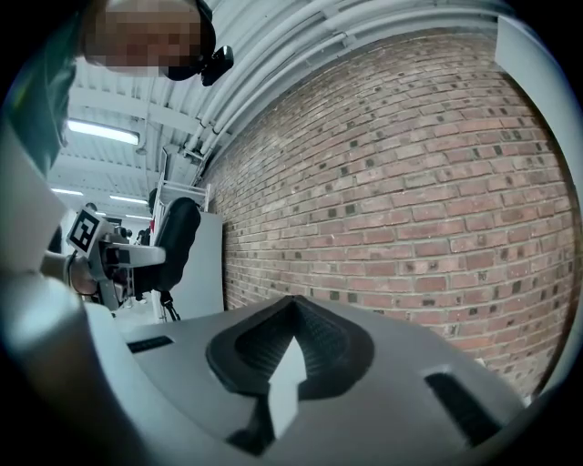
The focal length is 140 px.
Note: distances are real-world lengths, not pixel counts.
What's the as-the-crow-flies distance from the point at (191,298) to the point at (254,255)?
0.664 m
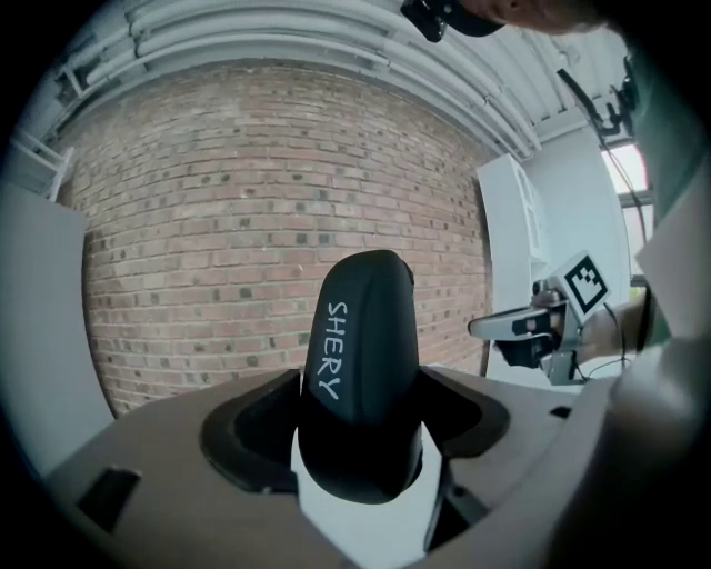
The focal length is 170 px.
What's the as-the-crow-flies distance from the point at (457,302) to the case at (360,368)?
0.948 m
